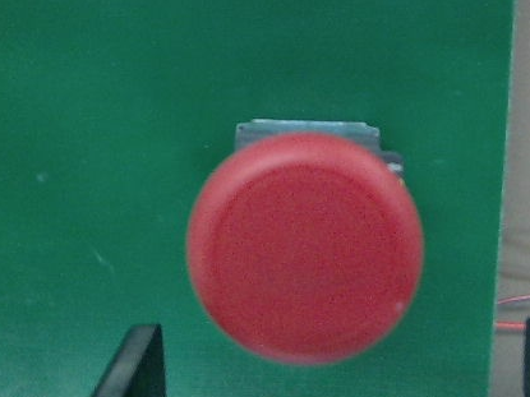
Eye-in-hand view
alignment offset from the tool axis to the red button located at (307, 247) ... 1 cm left; 3 cm up.
